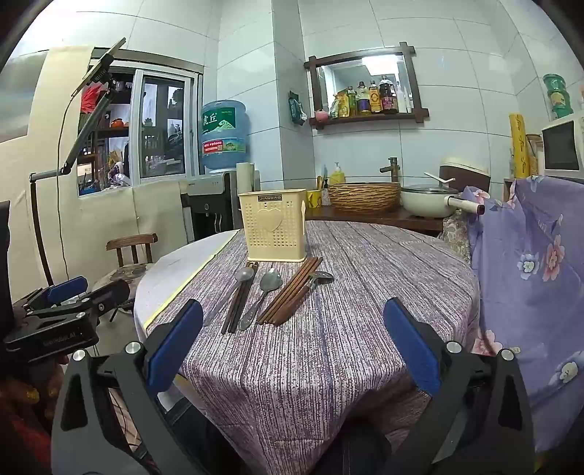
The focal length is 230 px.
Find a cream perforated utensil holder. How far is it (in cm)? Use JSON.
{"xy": [274, 227], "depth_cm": 47.9}
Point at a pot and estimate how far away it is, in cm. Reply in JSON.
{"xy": [427, 201], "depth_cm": 78.0}
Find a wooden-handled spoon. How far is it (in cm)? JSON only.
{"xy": [318, 280], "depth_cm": 39.6}
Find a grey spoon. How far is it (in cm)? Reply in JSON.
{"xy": [239, 281], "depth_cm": 39.5}
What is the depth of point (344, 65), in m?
1.171
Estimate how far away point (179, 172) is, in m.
1.186
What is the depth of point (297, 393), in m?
0.170
